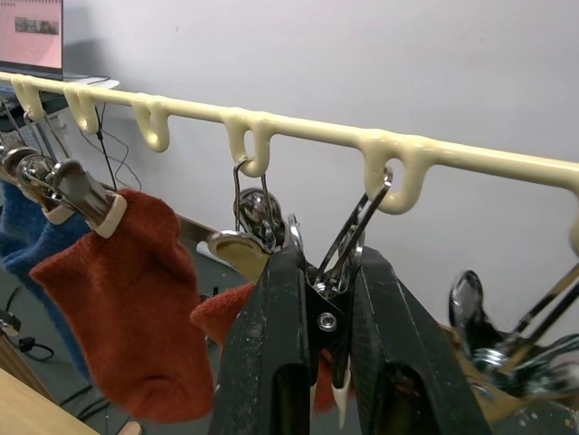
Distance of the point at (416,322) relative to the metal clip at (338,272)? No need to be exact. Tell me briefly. Going straight from the metal clip at (338,272) to the point at (416,322) covers 24 millimetres.
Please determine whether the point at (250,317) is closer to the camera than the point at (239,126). Yes.
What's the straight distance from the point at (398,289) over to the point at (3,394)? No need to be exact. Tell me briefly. The point at (3,394) lies at a distance from the point at (398,289) of about 312 millimetres.
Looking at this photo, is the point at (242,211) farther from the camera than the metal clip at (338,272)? Yes.
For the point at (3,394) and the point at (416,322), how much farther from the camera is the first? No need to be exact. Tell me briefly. The point at (3,394) sits deeper in the scene than the point at (416,322), by 183 millimetres.
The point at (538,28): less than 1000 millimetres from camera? Yes.
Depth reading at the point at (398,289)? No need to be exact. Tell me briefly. From the lens, the point at (398,289) is about 75 millimetres away.
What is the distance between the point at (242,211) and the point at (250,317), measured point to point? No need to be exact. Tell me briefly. Measured in 3D, the distance from the point at (242,211) to the point at (250,317) is 56 millimetres.
